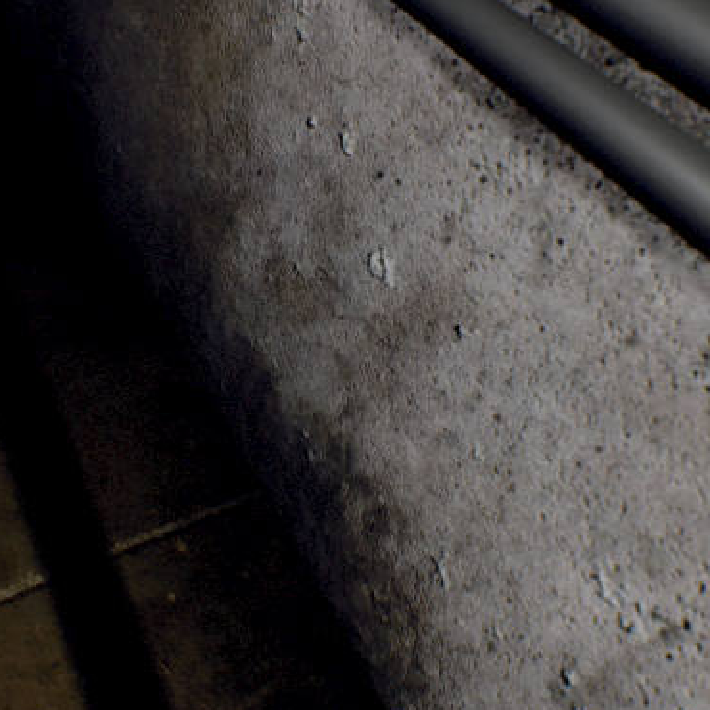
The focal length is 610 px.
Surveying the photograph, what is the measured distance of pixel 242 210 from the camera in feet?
3.98

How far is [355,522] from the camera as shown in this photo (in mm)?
1208

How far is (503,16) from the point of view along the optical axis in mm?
654

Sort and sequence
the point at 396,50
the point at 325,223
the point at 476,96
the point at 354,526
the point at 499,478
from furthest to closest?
the point at 354,526 → the point at 325,223 → the point at 499,478 → the point at 396,50 → the point at 476,96

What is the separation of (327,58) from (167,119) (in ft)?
1.74

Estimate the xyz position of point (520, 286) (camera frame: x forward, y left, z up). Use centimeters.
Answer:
(84, -21, 9)

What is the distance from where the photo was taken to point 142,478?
1.30m

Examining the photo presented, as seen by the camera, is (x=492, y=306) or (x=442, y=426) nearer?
(x=492, y=306)

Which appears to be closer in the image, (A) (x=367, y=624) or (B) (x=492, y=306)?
(B) (x=492, y=306)

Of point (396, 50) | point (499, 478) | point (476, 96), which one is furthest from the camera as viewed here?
point (499, 478)

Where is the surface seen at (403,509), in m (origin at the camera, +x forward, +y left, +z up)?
(1.10, -0.07, -0.26)

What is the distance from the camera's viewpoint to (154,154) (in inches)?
54.8

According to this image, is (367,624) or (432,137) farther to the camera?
(367,624)

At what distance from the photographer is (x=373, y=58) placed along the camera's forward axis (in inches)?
35.2

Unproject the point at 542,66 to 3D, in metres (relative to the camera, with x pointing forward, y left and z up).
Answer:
(0.63, -0.18, 0.29)

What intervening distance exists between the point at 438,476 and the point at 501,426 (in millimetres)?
161

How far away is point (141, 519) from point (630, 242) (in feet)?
3.33

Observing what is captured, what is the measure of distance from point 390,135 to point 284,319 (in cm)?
44

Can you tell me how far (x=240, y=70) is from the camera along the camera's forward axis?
1100mm

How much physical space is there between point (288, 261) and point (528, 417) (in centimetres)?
52

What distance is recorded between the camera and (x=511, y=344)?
0.87m

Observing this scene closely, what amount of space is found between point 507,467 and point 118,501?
0.78m

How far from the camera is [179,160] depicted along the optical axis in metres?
1.32
